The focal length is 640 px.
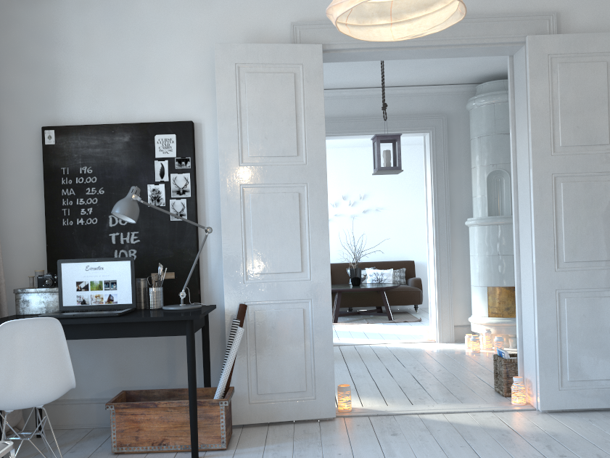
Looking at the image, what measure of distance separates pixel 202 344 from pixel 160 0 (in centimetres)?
220

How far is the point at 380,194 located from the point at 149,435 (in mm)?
8164

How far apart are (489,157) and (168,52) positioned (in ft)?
12.3

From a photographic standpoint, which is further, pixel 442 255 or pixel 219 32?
pixel 442 255

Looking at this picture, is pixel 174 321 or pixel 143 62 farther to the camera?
pixel 143 62

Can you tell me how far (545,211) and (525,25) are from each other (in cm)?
117

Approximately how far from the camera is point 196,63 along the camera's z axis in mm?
4115

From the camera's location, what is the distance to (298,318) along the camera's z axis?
13.0 ft

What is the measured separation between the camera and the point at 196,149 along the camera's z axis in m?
4.10

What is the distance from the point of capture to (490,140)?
6.65 m

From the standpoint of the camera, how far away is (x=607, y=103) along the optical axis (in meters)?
4.04

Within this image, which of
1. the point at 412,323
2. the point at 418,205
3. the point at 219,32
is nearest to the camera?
the point at 219,32

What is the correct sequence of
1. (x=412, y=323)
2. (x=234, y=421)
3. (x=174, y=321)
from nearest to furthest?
(x=174, y=321), (x=234, y=421), (x=412, y=323)

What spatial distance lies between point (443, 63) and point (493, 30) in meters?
2.20

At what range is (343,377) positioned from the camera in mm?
5348

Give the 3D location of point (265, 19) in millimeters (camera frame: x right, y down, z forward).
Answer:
(-249, -1324, 4130)

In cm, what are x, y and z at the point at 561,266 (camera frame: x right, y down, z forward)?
(160, 23, 401)

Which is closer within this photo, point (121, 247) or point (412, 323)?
point (121, 247)

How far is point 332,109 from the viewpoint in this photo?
717cm

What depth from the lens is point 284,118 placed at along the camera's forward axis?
13.1 feet

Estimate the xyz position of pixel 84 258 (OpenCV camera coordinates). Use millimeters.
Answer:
(-1271, 172, 3685)

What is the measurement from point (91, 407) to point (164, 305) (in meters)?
0.81

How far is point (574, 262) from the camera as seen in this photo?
401 cm
